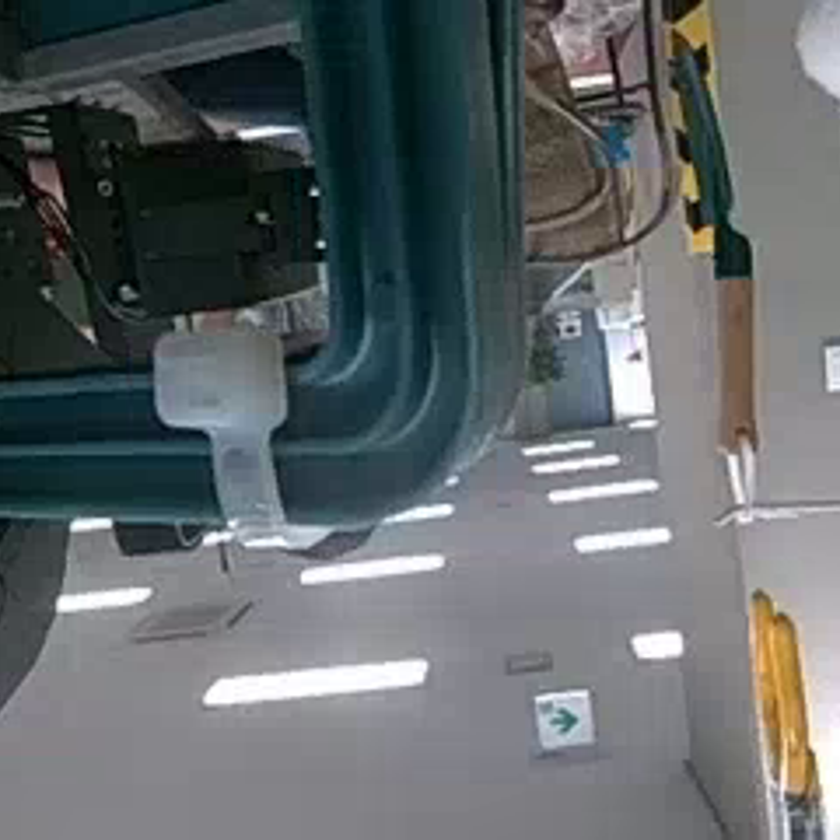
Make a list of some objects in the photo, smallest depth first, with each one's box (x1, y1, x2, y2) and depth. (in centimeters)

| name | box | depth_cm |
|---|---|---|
| yellow handled tool | [752, 592, 822, 802] | 36.4 |
| green tool wooden handle | [714, 276, 760, 452] | 37.4 |

